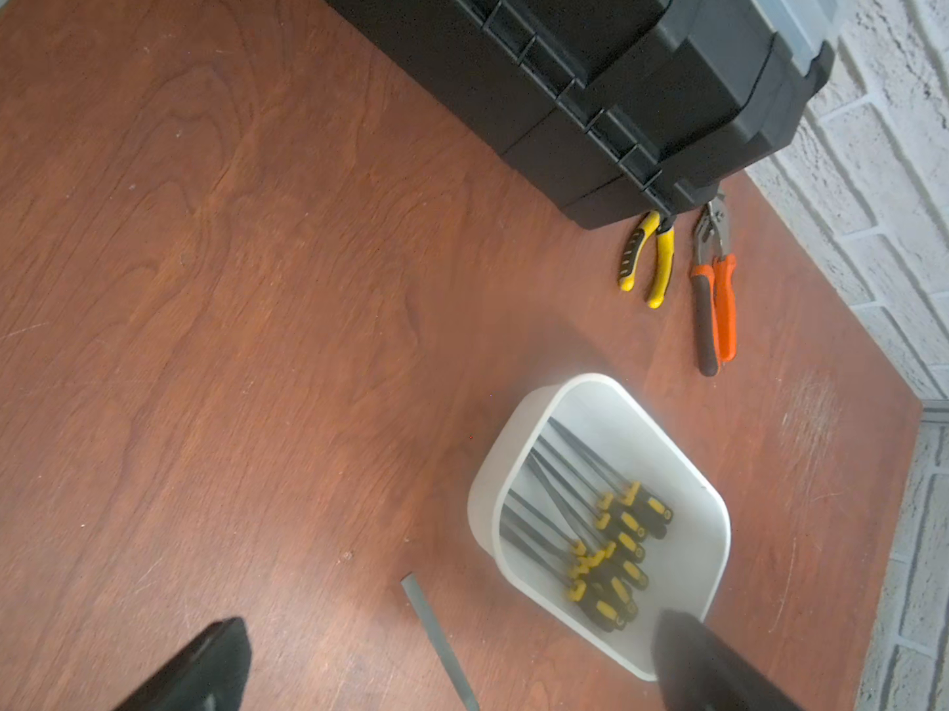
Horizontal and vertical move so the jaws point at the toolbox located at [629, 86], in metres? Format: JSON Use signs: + is right and up.
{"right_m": 0.104, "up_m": 0.116}

Would the toolbox located at [629, 86] remain out ahead of the end effector after it moves 0.57 meters forward? Format: JSON
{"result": false}

